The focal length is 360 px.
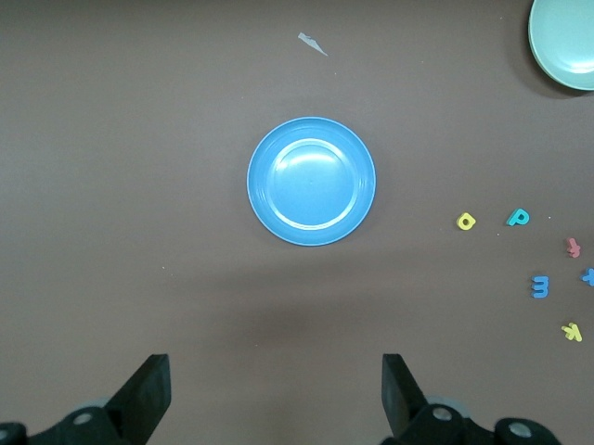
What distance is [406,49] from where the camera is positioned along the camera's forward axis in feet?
1.818

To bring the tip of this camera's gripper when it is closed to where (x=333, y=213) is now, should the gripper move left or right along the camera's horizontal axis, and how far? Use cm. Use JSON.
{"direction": "right", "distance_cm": 6.4}

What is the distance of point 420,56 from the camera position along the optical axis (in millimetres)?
555

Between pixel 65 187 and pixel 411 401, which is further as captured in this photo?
pixel 65 187

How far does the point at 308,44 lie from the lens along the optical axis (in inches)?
21.71

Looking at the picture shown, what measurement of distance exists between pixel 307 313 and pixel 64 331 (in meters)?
0.409

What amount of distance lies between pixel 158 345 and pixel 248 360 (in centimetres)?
15.3

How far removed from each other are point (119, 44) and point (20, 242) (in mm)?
355

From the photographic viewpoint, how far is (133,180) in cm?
57.1

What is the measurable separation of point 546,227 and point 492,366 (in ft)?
0.828

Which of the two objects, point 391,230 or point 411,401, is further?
point 391,230

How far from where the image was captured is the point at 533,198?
0.583m

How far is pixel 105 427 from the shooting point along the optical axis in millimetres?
99

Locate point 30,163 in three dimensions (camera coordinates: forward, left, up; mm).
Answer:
(566, 428, 100)

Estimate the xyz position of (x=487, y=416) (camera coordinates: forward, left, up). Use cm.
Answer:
(62.3, -32.8, -33.3)

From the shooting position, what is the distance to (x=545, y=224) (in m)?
0.588

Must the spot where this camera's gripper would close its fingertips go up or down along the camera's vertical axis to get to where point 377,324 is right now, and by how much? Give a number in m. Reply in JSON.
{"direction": "down", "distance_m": 0.101}

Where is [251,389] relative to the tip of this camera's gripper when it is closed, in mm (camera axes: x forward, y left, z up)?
(449, 73, -218)

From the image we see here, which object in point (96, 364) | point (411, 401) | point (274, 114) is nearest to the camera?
point (411, 401)

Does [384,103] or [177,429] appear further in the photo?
[177,429]

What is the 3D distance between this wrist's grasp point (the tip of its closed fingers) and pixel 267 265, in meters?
0.427

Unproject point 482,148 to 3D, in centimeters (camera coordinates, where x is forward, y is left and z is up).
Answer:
(57.3, -29.2, 12.5)

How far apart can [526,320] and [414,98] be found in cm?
41.7

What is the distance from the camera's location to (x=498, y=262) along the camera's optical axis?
1.950ft

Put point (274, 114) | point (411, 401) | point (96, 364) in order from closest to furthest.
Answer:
point (411, 401)
point (274, 114)
point (96, 364)

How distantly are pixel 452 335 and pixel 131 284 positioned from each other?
1.784ft

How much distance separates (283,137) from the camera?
55.4 centimetres
